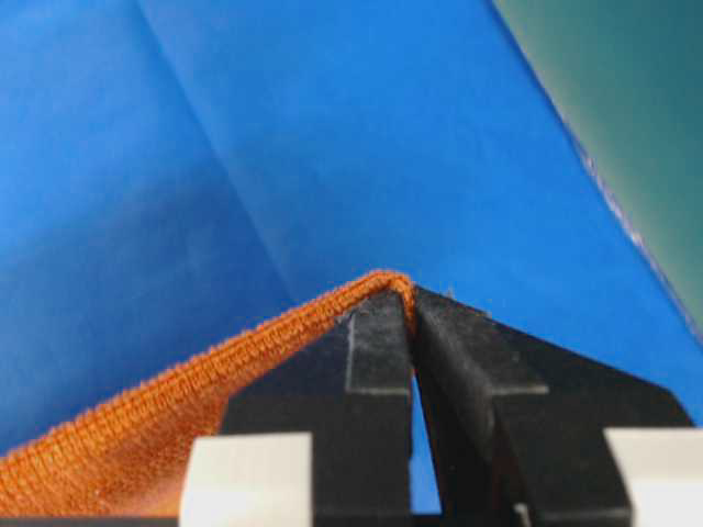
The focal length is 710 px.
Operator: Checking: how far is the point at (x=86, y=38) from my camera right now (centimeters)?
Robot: 34.8 centimeters
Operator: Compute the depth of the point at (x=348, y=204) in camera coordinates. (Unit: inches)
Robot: 13.3 inches
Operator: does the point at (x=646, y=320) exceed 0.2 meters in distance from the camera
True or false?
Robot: True
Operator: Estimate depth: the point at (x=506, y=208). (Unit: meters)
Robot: 0.346 meters
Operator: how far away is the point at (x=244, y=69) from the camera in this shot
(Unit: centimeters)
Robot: 35.4 centimeters
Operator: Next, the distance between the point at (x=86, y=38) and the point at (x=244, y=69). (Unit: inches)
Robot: 3.1 inches
